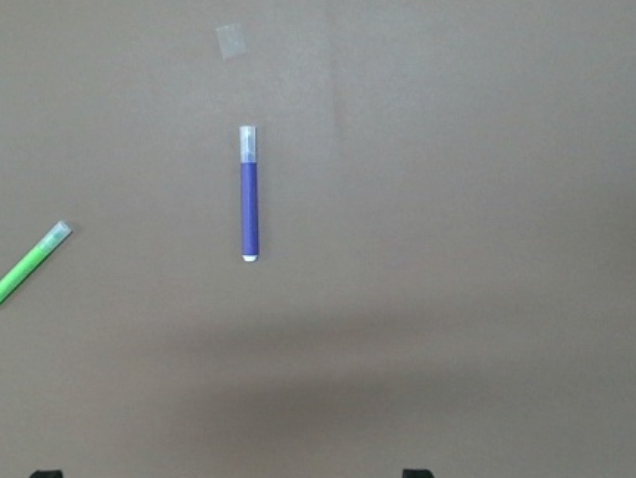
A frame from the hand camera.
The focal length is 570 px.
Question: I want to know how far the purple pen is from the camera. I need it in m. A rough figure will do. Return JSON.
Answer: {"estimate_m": 0.56}

